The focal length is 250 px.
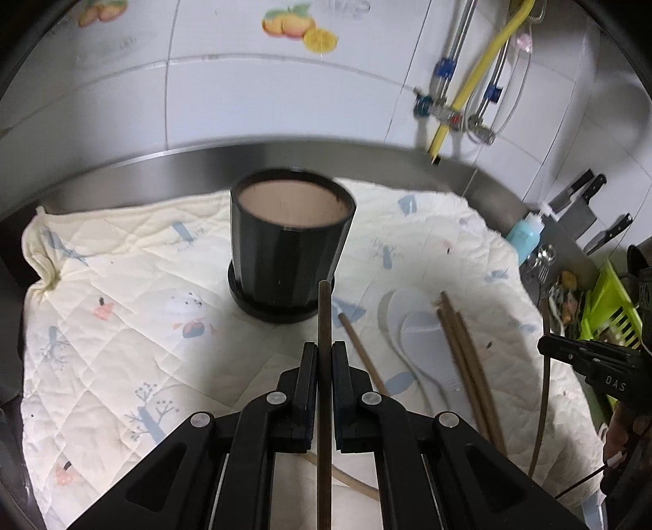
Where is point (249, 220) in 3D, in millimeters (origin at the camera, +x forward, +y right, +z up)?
(163, -53, 42)

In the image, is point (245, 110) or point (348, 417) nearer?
point (348, 417)

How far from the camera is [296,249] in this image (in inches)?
6.88

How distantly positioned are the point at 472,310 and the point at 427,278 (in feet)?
0.258

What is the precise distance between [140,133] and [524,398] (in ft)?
1.845

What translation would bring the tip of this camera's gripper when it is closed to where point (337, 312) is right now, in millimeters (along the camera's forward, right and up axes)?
(128, 12, 4)

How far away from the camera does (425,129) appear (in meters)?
0.375

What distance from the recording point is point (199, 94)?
19.4 centimetres

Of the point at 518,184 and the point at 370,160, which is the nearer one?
the point at 370,160

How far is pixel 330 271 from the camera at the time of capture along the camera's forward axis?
0.720 feet

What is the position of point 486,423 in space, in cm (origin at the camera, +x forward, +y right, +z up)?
(19.4, 16.8, -14.8)

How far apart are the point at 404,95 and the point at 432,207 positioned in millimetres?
223

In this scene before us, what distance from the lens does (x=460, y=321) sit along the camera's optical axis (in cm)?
27.9

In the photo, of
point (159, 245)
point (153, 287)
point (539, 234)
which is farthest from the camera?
point (539, 234)

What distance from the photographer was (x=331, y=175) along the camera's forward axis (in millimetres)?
343

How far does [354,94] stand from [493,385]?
41.6cm

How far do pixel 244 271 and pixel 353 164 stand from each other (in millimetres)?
244

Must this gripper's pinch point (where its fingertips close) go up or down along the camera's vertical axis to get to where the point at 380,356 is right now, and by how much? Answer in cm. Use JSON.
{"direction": "down", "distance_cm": 3.6}

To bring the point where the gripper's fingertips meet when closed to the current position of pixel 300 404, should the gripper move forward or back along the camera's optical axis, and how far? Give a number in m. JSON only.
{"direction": "back", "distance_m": 0.051}

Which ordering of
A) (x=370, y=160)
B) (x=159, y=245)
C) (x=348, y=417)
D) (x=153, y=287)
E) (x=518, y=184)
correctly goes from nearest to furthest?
(x=348, y=417) → (x=153, y=287) → (x=159, y=245) → (x=370, y=160) → (x=518, y=184)

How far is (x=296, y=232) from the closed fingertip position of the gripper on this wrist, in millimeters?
78

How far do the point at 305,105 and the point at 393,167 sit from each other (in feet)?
0.620

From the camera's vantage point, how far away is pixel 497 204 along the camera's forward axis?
0.475 meters

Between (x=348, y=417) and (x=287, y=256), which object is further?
(x=287, y=256)

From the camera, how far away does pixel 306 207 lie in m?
0.238

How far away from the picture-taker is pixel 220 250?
0.907 ft

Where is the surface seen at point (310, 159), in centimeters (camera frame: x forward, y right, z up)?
(30.7, -2.2, 16.5)
